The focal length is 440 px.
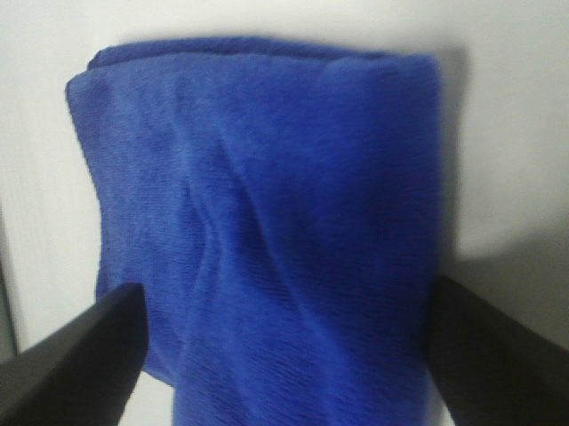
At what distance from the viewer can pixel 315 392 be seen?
0.333ft

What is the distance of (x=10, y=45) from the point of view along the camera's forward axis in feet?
0.651

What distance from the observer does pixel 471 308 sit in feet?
0.267

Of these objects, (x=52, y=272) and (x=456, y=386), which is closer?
(x=456, y=386)

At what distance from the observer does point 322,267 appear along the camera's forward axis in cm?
9.5

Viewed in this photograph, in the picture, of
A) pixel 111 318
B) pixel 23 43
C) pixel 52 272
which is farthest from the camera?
pixel 52 272

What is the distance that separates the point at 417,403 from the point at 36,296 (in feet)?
0.713

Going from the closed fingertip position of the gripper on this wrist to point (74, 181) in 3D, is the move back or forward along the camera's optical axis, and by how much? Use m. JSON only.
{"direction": "forward", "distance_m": 0.069}

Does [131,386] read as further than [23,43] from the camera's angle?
No

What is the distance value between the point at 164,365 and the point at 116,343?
0.052 meters

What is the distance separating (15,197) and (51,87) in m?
0.078

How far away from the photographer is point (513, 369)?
0.079 m

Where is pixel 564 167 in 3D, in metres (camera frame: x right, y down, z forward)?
(0.047, -0.005, 0.075)

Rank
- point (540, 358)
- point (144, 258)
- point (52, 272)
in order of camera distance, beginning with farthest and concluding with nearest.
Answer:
point (52, 272) > point (144, 258) > point (540, 358)

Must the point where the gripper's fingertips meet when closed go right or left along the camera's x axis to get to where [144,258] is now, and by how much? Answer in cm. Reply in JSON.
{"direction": "left", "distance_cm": 4.5}

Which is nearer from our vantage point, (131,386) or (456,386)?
(456,386)

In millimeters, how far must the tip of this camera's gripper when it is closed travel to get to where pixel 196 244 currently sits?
31

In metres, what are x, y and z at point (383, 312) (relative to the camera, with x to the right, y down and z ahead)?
(0.021, 0.024, 0.093)

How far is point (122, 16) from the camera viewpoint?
5.69 inches

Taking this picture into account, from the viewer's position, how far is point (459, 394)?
85 millimetres

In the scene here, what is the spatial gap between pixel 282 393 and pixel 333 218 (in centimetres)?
4.4

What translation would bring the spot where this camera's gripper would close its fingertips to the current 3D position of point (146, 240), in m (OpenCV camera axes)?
(-0.044, -0.018, 0.020)

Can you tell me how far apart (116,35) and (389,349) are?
0.128m

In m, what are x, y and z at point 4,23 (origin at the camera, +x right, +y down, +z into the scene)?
(-0.124, -0.077, 0.198)

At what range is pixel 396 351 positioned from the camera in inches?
3.71

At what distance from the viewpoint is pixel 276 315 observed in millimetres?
106

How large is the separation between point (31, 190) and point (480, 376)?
21.2 cm
